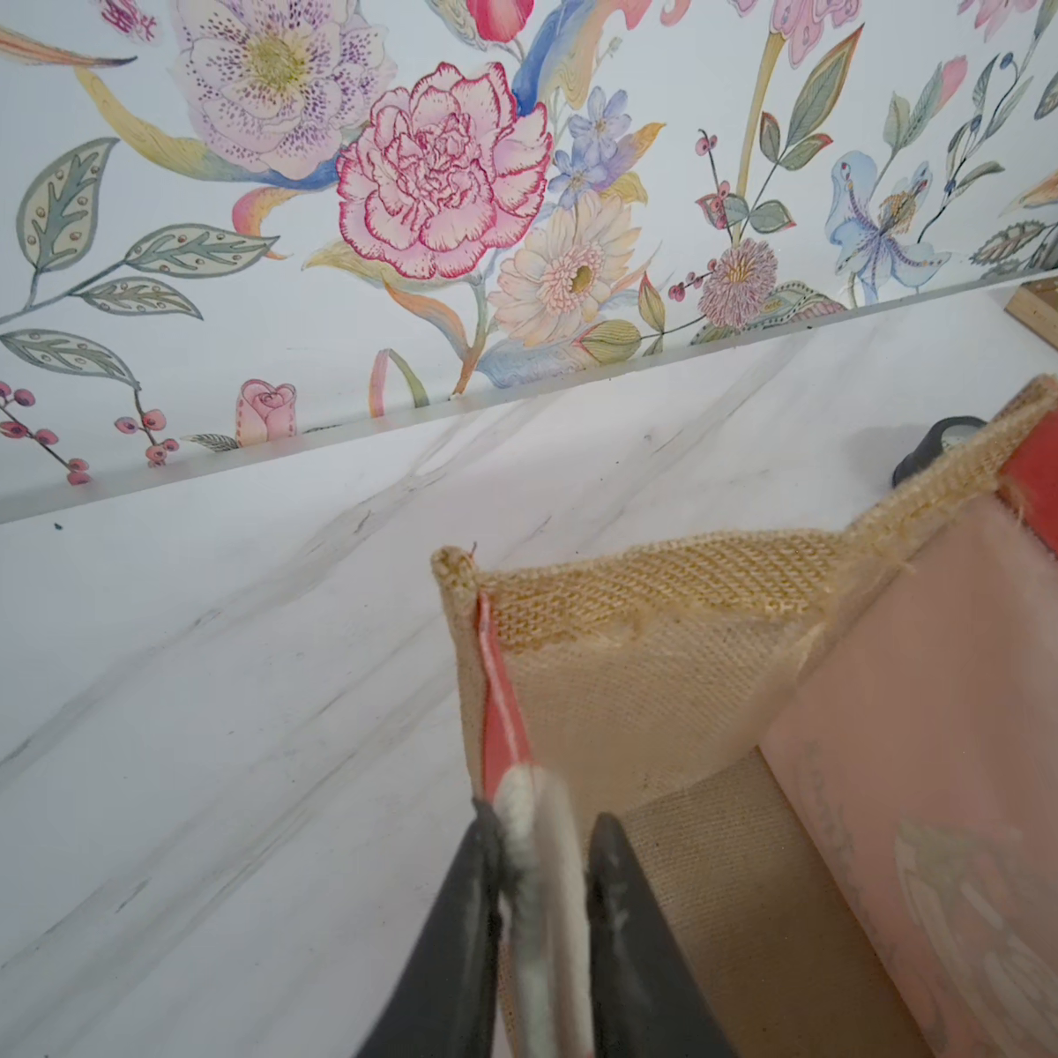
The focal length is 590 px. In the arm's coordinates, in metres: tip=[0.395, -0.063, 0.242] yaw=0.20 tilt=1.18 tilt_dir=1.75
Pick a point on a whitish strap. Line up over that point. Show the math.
Whitish strap: at (547, 878)
Where the gripper would land: (547, 851)
Gap right in the picture ≈ 0.000 m
Gap up in the picture ≈ -0.005 m
Picture right, in the arm's axes = (cos(yaw), sin(yaw)) = (cos(0.20), sin(0.20)) = (0.980, 0.199)
Picture up, in the arm's axes = (-sin(yaw), cos(yaw)) = (-0.199, 0.980)
Move = gap right · picture right + gap up · picture up = 0.000 · (0.980, 0.199) + (-0.005) · (-0.199, 0.980) = (0.001, -0.005) m
New position = tip + move = (0.395, -0.063) + (0.001, -0.005) = (0.396, -0.068) m
Distance to move = √(0.001² + (-0.005)²) = 0.005 m
Lined up to begin with (within 0.02 m)? 0.005 < 0.02, so yes
